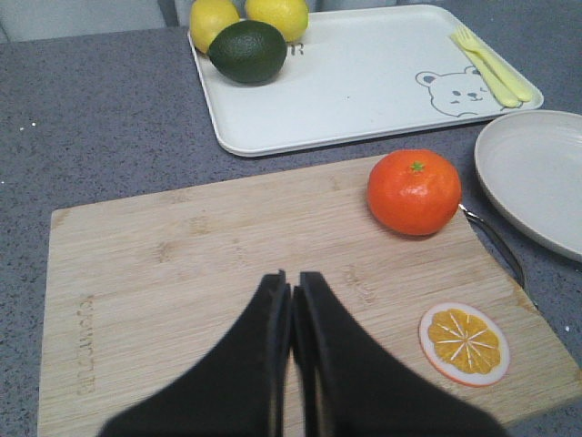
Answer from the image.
* **the plate at (528, 152) offset from the jaw tips along pointing direction:** 13.3 inches.
* **the cutting board at (155, 273) range from camera:** 12.5 inches.
* **left or right from the jaws to the cutting board at (155, 273):** Left.
* **the plate at (528, 152) lateral offset from jaws:** Right 9.5 inches.
